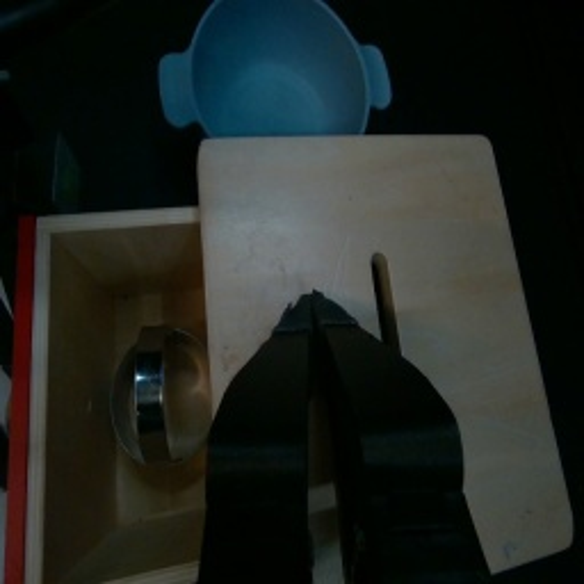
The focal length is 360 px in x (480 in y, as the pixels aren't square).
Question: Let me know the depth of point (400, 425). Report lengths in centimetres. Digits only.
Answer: 7.3

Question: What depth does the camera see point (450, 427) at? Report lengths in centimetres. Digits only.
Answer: 7.2

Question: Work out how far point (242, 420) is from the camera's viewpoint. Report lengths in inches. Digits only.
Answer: 3.0

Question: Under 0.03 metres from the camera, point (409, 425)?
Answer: no

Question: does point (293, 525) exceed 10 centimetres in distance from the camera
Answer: no

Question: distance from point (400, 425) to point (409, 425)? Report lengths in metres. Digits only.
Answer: 0.002

